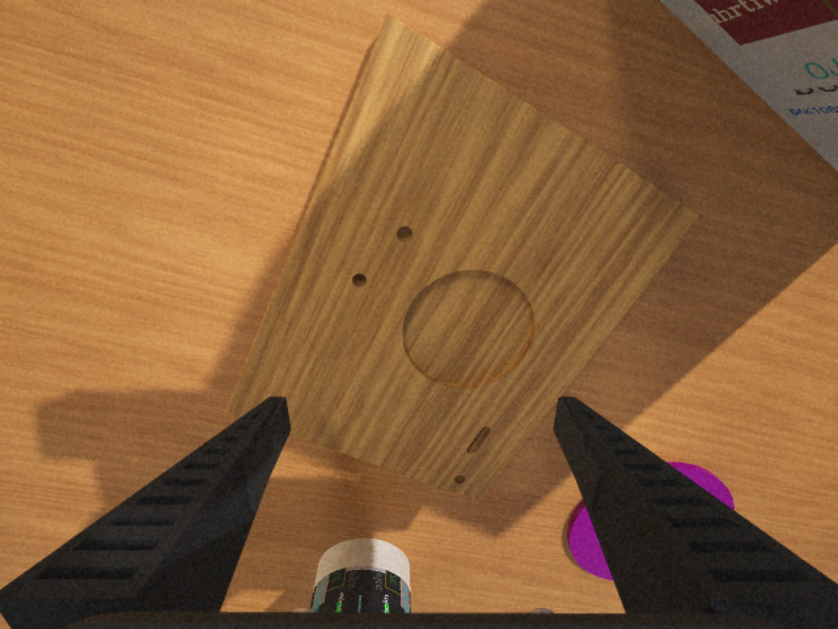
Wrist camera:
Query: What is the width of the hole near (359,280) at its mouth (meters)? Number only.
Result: 0.005
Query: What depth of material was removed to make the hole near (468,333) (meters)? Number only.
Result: 0.004
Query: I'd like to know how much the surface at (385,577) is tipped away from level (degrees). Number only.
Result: 89
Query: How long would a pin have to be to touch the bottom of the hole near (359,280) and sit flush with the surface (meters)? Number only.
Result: 0.008
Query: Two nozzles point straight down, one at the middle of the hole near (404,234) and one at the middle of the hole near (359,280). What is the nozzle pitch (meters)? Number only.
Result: 0.023
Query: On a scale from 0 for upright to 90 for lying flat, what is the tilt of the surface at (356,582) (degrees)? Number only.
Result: 0
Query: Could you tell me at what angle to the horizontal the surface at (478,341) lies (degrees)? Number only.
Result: 0
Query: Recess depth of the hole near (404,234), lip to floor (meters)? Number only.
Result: 0.004
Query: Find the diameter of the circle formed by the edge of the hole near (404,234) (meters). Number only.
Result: 0.006
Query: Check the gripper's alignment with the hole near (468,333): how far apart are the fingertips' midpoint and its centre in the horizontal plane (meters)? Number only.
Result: 0.025
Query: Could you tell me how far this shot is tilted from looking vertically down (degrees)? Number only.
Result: 24
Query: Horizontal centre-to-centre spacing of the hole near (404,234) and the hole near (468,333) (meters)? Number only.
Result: 0.045
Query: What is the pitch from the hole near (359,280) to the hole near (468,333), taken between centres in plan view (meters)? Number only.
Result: 0.046
